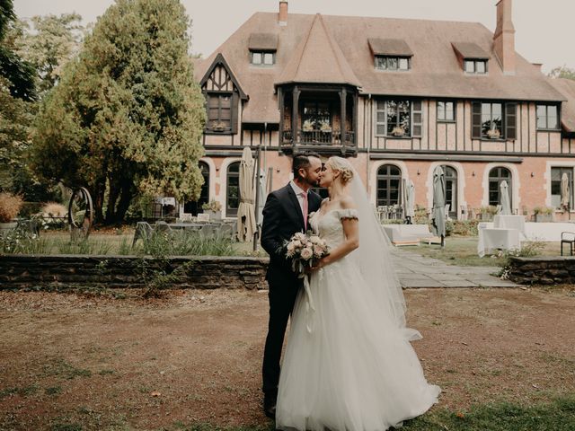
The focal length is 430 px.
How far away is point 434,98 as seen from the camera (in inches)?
880

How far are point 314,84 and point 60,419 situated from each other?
19.9 metres

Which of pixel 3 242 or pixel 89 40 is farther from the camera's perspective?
pixel 89 40

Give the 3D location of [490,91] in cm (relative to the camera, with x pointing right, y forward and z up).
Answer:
(1070, 2266, 654)

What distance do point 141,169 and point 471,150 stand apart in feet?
54.3

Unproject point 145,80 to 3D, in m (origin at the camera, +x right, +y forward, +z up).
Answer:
(-5.58, 16.88, 5.30)

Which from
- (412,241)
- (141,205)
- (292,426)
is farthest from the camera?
(141,205)

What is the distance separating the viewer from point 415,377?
10.3 ft

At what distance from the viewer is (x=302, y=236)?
2850 mm

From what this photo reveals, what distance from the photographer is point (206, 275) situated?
695cm

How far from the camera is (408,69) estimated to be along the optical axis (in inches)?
929

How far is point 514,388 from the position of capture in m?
3.44

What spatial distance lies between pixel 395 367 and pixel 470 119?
73.6ft

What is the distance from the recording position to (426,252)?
1255 centimetres

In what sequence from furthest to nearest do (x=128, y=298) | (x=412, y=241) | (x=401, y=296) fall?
1. (x=412, y=241)
2. (x=128, y=298)
3. (x=401, y=296)

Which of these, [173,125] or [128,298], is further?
[173,125]

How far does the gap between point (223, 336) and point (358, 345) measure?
2.29 metres

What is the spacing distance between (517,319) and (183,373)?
4250mm

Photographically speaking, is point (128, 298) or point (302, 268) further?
point (128, 298)

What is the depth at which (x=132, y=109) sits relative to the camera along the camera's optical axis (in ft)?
54.5

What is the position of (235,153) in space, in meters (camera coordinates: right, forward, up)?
(-2.59, 21.62, 3.09)

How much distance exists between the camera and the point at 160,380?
3586mm

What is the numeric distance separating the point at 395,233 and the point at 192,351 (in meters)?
12.2
